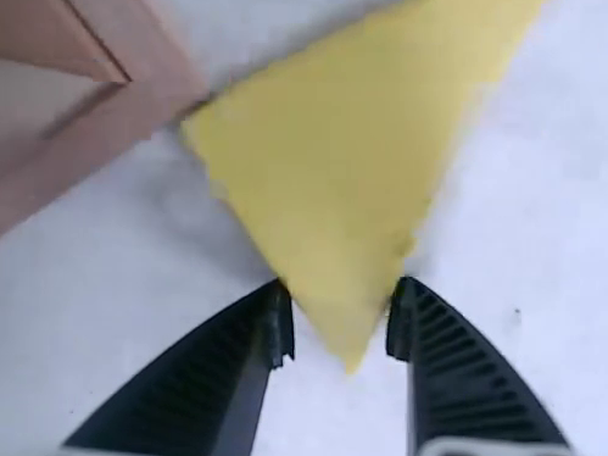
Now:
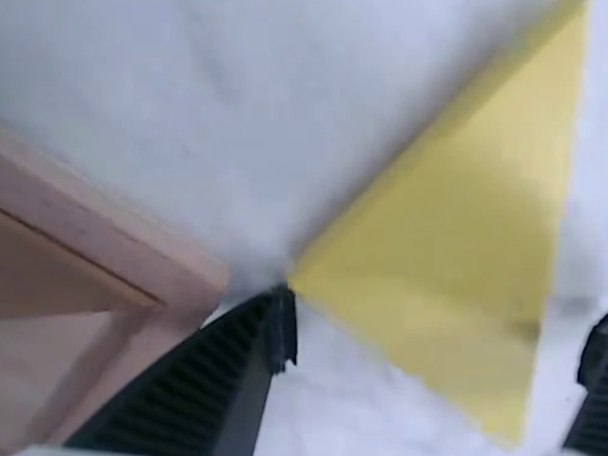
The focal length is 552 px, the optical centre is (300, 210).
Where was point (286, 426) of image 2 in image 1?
[207, 298]
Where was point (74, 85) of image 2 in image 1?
out of view
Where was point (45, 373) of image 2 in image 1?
out of view
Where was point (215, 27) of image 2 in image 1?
out of view
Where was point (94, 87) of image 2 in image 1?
out of view
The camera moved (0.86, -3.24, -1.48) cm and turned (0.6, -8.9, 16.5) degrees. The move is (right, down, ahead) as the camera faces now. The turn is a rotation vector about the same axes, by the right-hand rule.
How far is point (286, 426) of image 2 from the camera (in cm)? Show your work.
Match in image 1: (207, 298)
Lens distortion: small
Corrected for the turn = (207, 298) rotated by (-0.6, 8.9, -16.5) degrees = (322, 313)
Parallax in y = 313 − 426 = -113 px
Pixels from centre = 313 − 210 = 103 px
Depth = (focal length × move down − pixels from centre × move ahead) / parallax = (552 × (-3.24) − 103 × (-1.48)) / (-113) = (-1788.48 − (-152.44)) / (-113) = -1636.04 / (-113) = 14.5 cm
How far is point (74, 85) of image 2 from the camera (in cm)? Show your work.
Match in image 1: out of view, so can't triangulate
Depth by eye ≈ 11.0 cm
